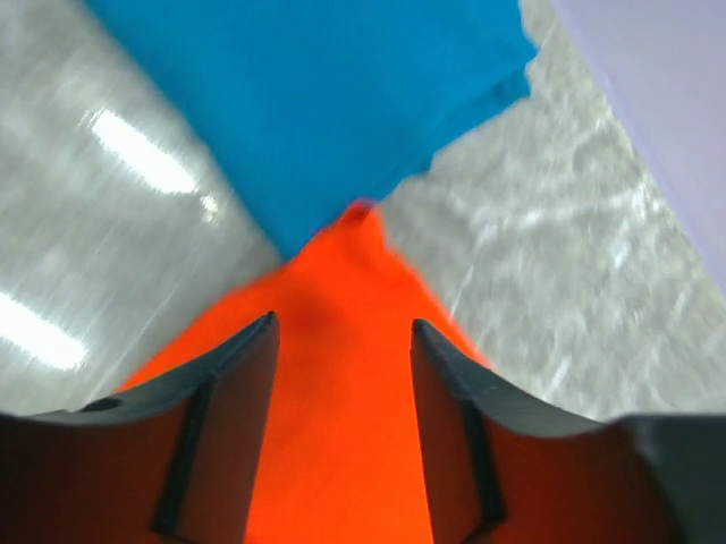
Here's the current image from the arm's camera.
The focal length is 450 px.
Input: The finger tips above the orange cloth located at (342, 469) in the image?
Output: yes
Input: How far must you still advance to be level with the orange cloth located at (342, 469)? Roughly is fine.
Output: around 7 millimeters
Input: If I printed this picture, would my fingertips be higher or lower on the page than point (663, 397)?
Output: higher
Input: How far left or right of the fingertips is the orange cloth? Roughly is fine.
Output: 7 millimeters left
